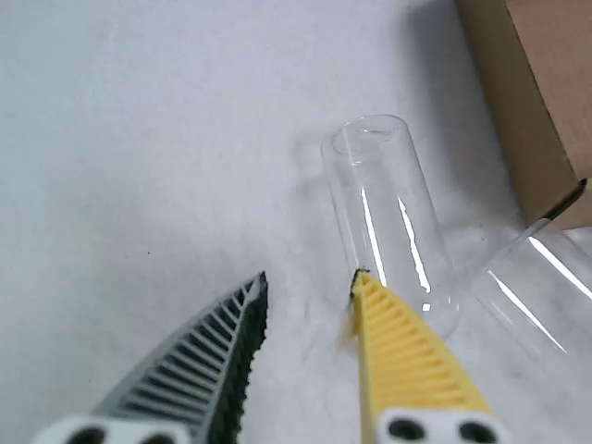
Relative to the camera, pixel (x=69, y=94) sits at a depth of 10.4 inches.
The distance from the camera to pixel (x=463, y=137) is 8.4 inches.
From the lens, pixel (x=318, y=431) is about 6.8 inches away.
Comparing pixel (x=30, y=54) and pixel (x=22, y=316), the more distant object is pixel (x=30, y=54).
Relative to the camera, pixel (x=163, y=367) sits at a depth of 3.6 inches.
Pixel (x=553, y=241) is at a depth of 7.3 inches.
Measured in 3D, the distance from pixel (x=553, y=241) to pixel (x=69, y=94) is 11.2 inches.
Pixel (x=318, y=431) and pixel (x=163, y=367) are 4.2 inches apart.
